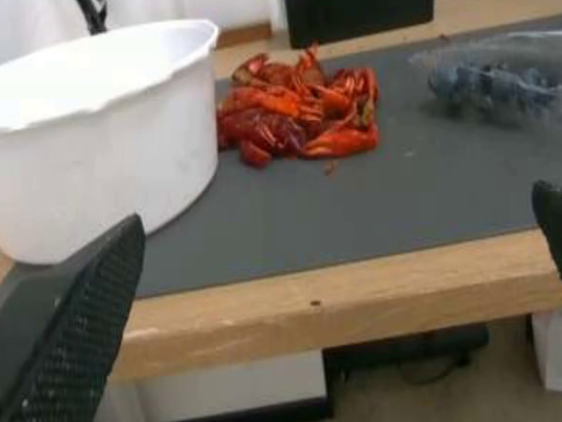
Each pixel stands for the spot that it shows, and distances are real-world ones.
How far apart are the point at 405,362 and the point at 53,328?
4.256ft

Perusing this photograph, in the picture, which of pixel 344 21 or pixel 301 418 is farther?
pixel 301 418

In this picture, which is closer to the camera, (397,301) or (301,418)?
(397,301)

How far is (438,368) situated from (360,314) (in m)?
1.089

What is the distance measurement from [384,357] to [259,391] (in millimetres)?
338

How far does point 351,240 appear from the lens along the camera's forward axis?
1.029 ft

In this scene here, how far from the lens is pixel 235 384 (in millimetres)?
1188

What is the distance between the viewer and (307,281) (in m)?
0.293

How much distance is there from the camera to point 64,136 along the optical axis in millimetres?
309

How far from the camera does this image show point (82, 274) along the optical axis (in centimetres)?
9.3

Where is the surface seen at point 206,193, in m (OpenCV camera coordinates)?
(-0.064, -0.012, 0.402)

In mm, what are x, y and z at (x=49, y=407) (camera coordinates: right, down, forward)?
(-38, 24, 80)

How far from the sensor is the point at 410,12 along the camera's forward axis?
712mm

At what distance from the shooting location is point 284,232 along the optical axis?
13.22 inches

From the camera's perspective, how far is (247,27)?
831 millimetres

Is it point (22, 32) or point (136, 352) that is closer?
point (136, 352)

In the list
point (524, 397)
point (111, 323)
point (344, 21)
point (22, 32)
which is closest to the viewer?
point (111, 323)

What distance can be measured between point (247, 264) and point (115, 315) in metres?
0.213

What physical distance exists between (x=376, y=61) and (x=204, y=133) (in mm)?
303

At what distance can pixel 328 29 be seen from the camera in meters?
0.717

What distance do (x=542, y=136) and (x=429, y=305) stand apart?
185mm

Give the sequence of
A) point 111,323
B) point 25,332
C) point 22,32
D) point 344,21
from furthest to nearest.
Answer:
point 22,32
point 344,21
point 111,323
point 25,332

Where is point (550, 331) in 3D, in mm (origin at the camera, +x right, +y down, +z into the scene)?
(642, 214, 1098)
